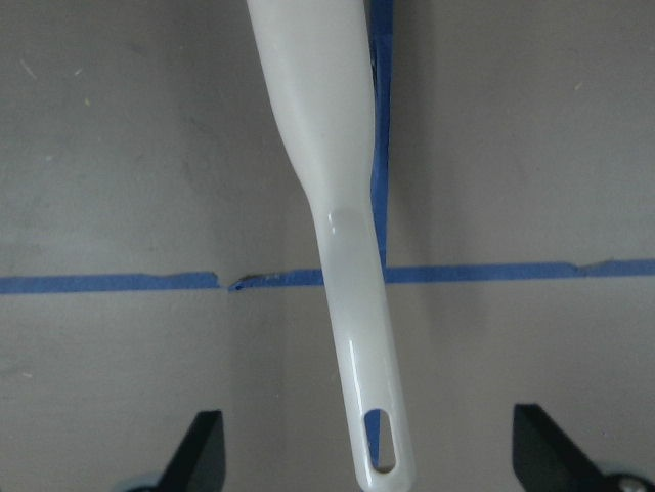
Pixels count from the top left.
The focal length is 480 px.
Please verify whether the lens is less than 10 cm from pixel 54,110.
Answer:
no
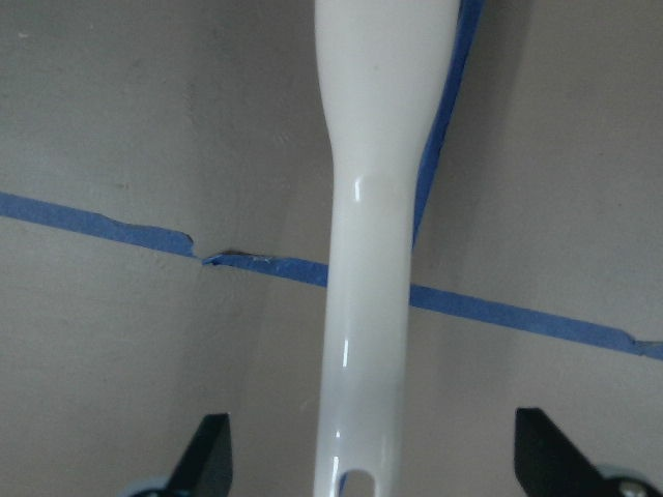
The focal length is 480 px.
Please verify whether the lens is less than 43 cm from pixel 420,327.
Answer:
yes
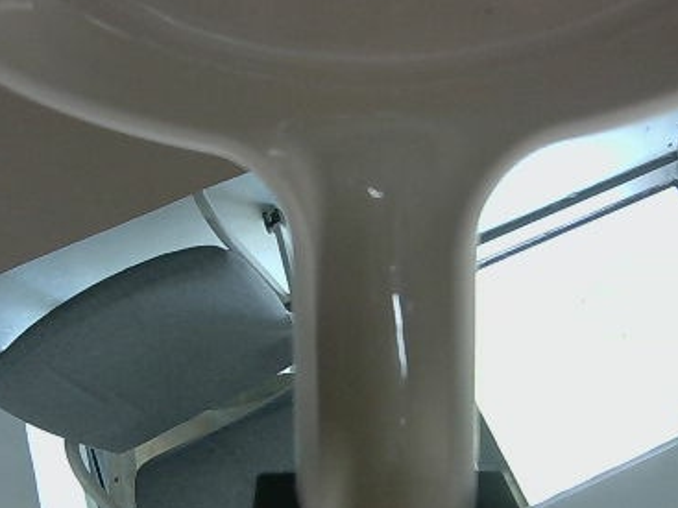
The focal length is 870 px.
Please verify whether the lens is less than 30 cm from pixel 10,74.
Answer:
yes
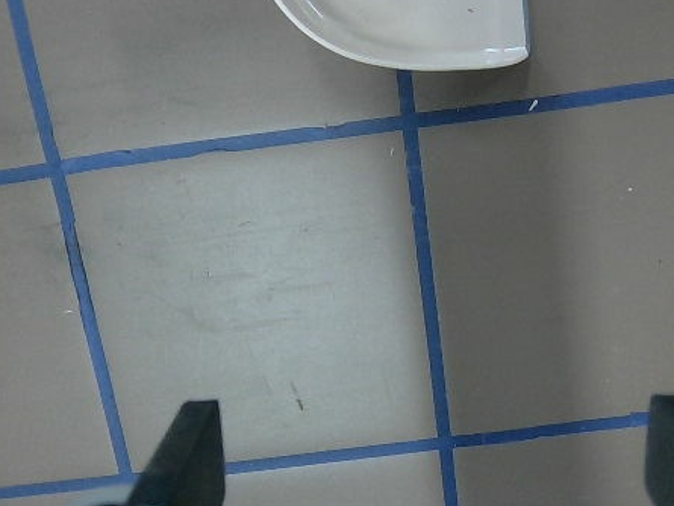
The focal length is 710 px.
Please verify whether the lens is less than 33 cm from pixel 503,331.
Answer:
no
